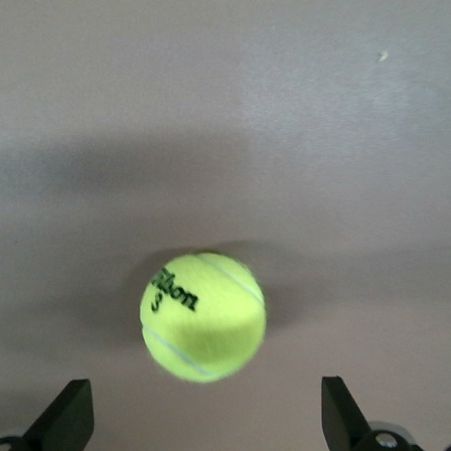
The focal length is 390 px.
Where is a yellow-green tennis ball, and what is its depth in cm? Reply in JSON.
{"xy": [202, 304], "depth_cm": 19.1}
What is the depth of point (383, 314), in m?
0.249
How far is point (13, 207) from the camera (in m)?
0.229
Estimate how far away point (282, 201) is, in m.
0.229
